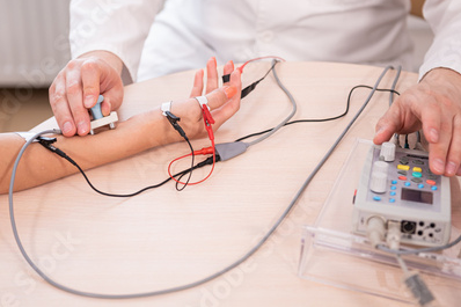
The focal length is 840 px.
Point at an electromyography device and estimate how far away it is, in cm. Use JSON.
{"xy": [403, 196], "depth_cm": 118.7}
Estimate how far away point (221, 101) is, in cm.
147.2
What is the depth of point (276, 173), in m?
1.346
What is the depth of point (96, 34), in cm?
166.3
